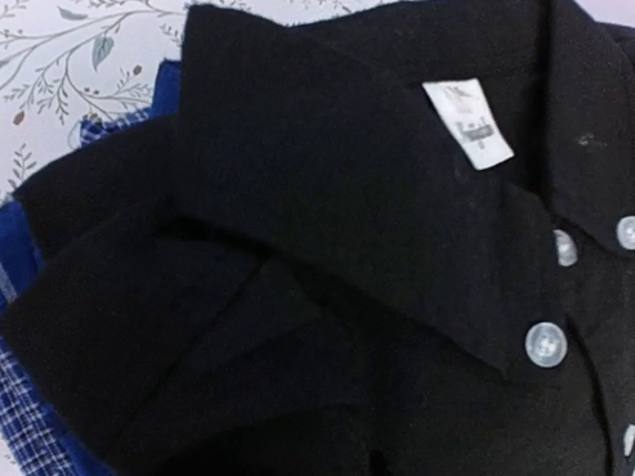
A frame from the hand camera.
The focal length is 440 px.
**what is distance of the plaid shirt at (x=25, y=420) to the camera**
Depth: 4.5in.

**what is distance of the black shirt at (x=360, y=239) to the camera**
Depth: 3.6in.

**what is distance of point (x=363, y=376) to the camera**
Depth: 3.6in.

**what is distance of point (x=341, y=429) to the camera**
Depth: 3.3in.

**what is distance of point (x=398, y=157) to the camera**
Depth: 3.8in.

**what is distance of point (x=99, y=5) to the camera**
Depth: 10.5in.

